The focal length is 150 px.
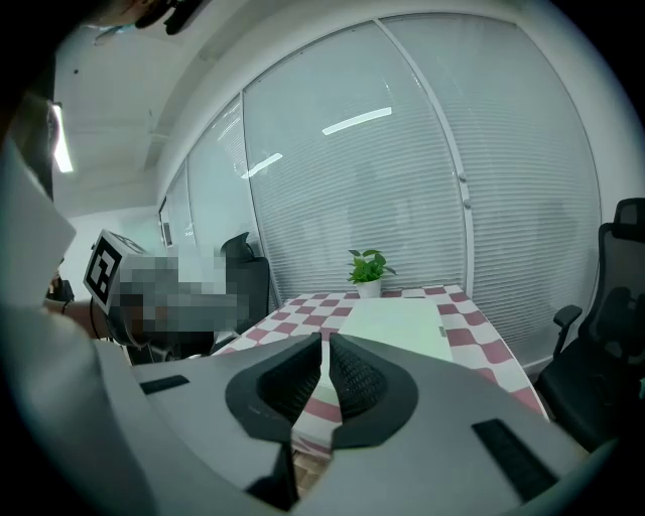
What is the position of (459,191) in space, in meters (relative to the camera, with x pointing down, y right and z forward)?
(-0.266, 0.554, 0.474)

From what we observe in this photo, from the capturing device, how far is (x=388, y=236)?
0.649m

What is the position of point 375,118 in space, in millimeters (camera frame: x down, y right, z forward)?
(-645, 240, 543)

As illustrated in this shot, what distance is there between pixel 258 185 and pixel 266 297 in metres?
0.703

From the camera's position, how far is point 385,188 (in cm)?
61.1

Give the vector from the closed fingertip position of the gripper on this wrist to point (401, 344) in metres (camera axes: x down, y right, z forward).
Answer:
(0.129, 0.169, 0.165)

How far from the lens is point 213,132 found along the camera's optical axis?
1.023 meters

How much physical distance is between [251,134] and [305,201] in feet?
2.283

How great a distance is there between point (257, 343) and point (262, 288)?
417 mm

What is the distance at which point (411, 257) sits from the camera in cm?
62.5

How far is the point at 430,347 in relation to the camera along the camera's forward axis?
232 millimetres

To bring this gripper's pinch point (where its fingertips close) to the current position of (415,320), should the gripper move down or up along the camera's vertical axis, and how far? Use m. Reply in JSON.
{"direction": "down", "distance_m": 0.105}

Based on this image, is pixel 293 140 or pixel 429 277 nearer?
pixel 429 277

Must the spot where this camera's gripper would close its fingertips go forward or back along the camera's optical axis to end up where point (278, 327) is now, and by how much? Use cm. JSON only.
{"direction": "forward", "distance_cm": 43.9}

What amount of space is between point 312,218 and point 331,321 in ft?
1.695

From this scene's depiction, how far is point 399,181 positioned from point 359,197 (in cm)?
19.1

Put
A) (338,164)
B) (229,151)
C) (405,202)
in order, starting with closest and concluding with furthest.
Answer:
1. (405,202)
2. (338,164)
3. (229,151)

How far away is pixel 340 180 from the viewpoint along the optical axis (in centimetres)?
68.3

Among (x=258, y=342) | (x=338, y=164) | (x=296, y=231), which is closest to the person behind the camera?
(x=258, y=342)

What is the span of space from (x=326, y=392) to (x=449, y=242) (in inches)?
27.37

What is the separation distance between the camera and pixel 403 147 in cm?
53.3

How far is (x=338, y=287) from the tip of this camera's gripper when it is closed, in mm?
712

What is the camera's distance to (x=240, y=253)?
2.898 ft

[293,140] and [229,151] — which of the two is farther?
[229,151]

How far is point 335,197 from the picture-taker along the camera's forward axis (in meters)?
0.711

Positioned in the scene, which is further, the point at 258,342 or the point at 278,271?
the point at 278,271

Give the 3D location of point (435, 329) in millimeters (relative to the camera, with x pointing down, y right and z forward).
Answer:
(158, 245, 271)
